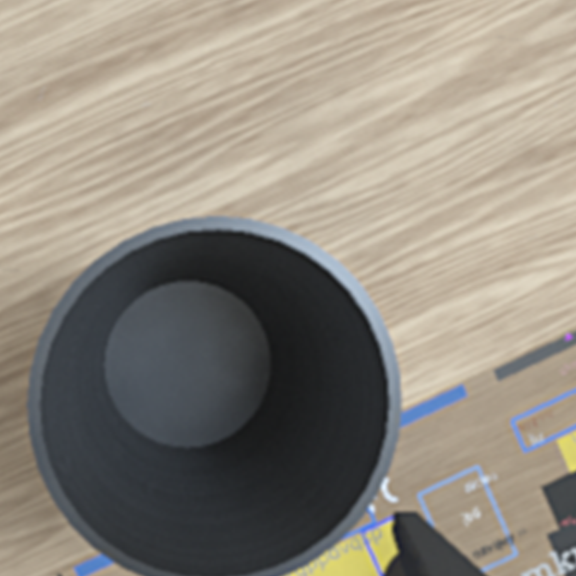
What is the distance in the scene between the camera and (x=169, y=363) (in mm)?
294

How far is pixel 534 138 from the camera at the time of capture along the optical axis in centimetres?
32.1

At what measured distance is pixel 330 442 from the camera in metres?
0.241

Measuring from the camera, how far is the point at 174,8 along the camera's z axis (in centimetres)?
29.7

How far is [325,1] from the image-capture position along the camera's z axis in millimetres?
307

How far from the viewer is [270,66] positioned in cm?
30.3
